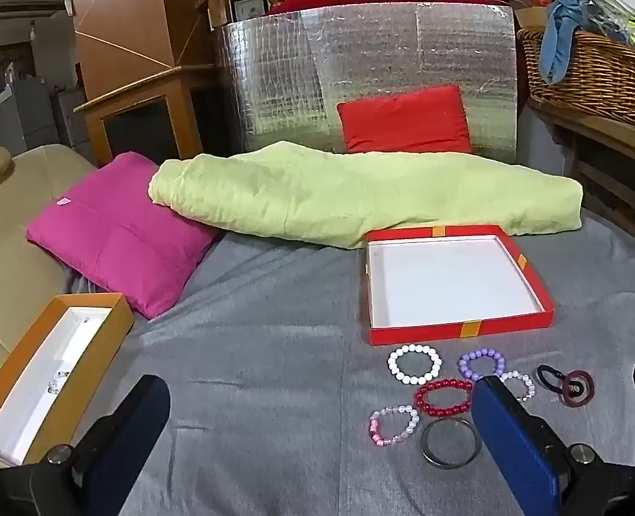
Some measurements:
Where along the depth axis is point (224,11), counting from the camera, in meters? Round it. 1.03
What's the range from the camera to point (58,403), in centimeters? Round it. 36
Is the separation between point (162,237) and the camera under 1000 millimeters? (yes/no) yes
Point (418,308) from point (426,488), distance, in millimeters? 273
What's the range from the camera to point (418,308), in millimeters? 504
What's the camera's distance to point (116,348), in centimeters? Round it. 52
